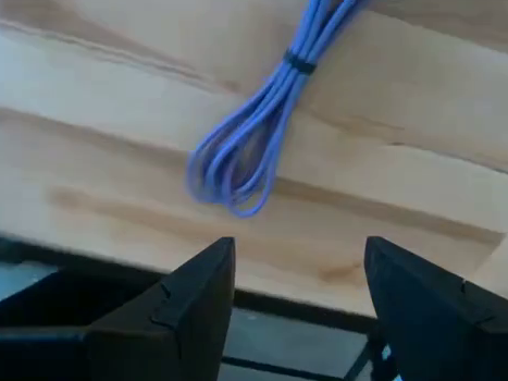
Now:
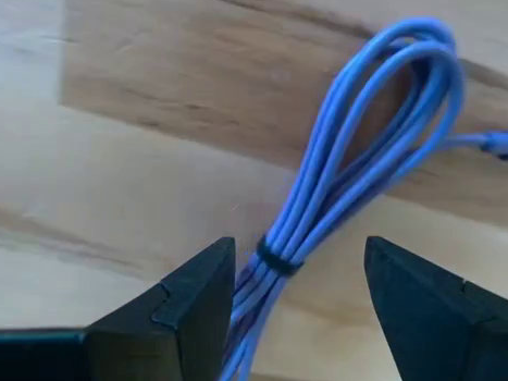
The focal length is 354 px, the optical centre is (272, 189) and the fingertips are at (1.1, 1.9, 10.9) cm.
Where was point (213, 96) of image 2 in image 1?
out of view
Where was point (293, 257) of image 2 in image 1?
[309, 55]
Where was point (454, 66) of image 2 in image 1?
out of view
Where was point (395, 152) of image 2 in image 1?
out of view
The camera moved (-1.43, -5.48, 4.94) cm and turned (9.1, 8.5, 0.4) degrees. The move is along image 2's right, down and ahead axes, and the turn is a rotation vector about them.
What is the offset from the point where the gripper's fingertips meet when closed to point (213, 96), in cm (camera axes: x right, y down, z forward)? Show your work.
In image 1: out of view, so can't triangulate
Depth by eye ≈ 10.2 cm
Right of the camera = (x - centre x) · depth / focal length = (213 - 272) · 10.2 / 354 = -1.7 cm
Down from the camera = (y - centre y) · depth / focal length = (96 - 189) · 10.2 / 354 = -2.7 cm
From the fingertips = (right, down, depth) - fingertips = (-1.7, -2.7, 10.2) - (1.1, 1.9, 10.9) = (-2.8, -4.6, -0.7) cm
Would closing now pinch that exact spot? no
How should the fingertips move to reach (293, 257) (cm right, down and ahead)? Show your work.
In image 1: (309, 55)
Lens distortion: small
With the camera's turn undone = (309, 55) rotated by (-9.1, -8.5, -0.4) degrees = (255, 117)
Parallax in y = 117 - 257 = -140 px
Pixels from centre = 117 - 189 = -72 px
Depth = (focal length · move down - pixels from centre · move ahead) / parallax = (354 · (-5.48) - (-72) · 4.94) / (-140) = (-1939.92 - (-355.68)) / (-140) = -1584.24 / (-140) = 11.3 cm
Right of the camera = (x - centre x) · depth / focal length = (293 - 272) · 11.3 / 354 = 0.7 cm
Down from the camera = (y - centre y) · depth / focal length = (257 - 189) · 11.3 / 354 = 2.2 cm
From the fingertips = (right, down, depth) - fingertips = (0.7, 2.2, 11.3) - (1.1, 1.9, 10.9) = (-0.4, 0.3, 0.4) cm
Would closing now pinch that exact spot? yes
